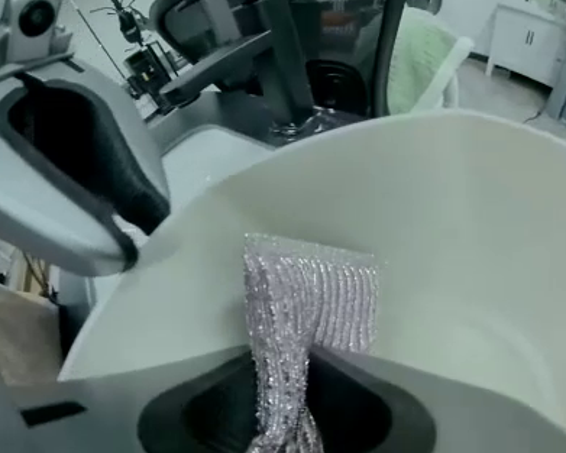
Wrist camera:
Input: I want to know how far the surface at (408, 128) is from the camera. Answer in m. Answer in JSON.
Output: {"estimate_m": 0.081}
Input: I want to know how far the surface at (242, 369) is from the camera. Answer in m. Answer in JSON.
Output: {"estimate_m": 0.072}
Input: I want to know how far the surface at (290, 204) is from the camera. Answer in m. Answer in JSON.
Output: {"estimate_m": 0.100}
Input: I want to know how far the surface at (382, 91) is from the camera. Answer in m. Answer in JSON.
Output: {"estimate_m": 0.445}
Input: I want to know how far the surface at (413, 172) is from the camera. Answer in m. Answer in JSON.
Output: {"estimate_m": 0.089}
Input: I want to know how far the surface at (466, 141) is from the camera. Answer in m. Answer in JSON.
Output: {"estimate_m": 0.075}
